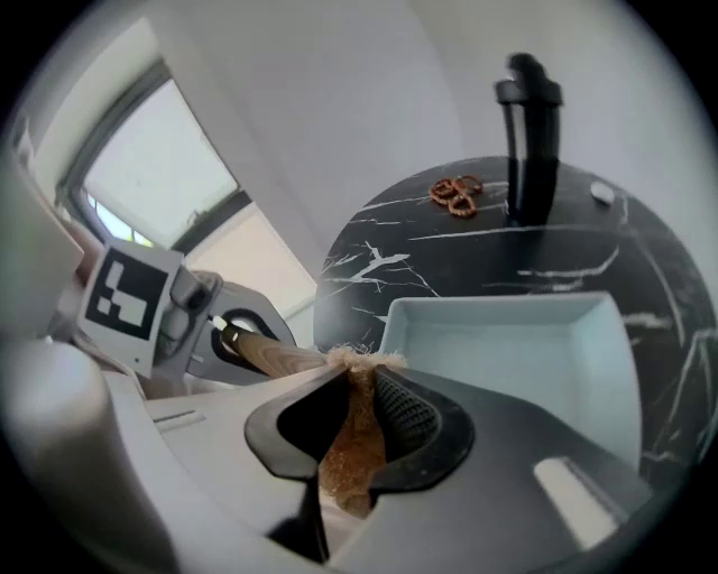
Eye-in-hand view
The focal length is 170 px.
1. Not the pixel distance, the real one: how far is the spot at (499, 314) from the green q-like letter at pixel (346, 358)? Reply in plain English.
I don't see a green q-like letter.
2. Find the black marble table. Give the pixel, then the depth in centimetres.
(370, 264), 25.0cm
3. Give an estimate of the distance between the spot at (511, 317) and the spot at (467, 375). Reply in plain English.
Straight line: 5.8cm.
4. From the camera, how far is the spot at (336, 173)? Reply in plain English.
The spot at (336, 173) sits about 54.9cm away.
